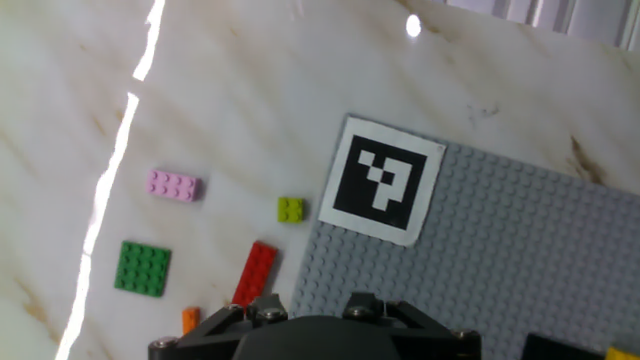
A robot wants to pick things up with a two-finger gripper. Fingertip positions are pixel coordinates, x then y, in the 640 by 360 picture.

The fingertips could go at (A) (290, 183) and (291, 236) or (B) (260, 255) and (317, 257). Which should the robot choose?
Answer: A

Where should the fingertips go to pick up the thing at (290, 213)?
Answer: [[262, 209], [318, 211]]

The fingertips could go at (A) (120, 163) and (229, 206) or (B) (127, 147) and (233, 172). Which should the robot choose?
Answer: A

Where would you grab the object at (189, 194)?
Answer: [[169, 213], [180, 157]]

